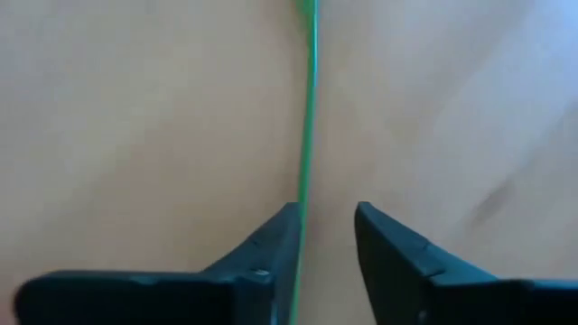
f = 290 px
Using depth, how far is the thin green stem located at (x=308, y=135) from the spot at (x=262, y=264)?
approx. 0.081 m

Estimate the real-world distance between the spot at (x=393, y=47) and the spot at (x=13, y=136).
approx. 0.182 m

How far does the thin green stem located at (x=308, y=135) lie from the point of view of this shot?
approx. 0.137 m

